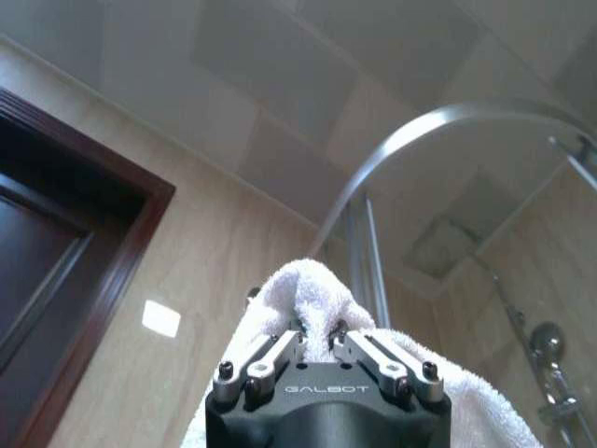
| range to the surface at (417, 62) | 115.5 cm |
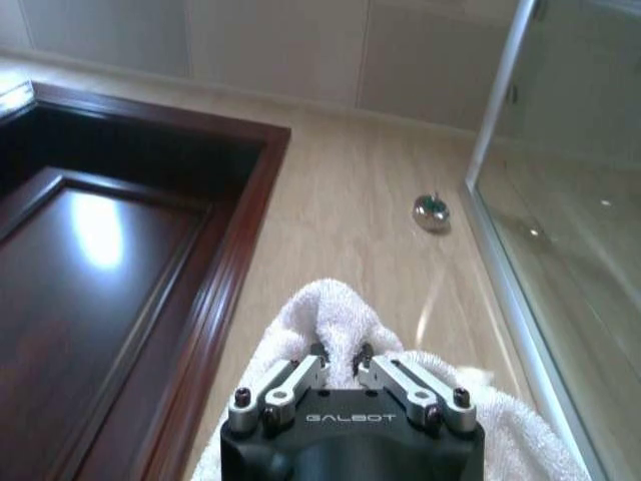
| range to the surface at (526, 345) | 57.1 cm |
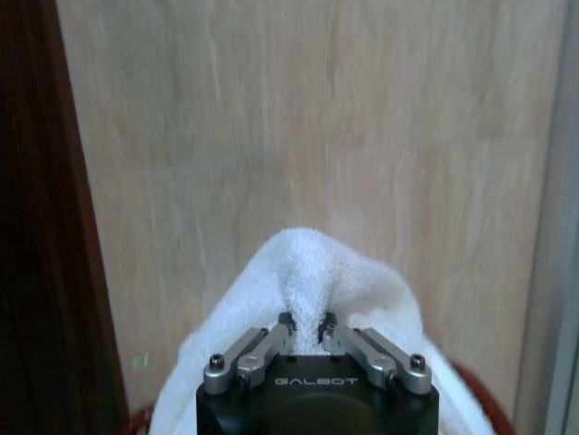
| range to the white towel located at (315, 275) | 20.5 cm |
